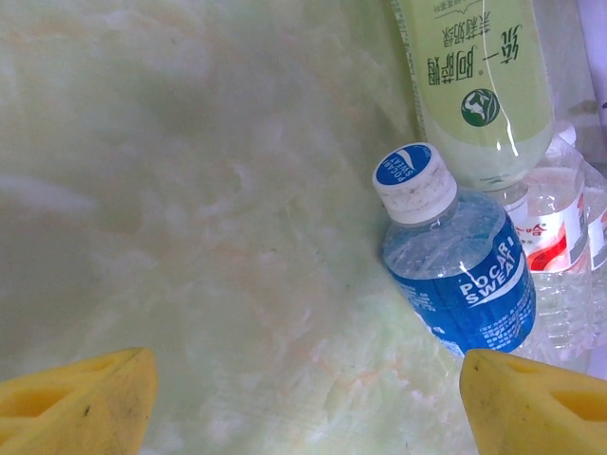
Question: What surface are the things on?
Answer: A marbled, greenish surface

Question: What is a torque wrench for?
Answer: It tightens bolts or nuts to a set torque.

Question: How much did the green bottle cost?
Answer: I can't tell its price from the photo.

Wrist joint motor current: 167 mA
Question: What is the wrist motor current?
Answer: 167 mA

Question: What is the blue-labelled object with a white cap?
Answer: A Pocari Sweat bottle

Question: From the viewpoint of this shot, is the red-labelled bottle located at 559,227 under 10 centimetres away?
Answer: No

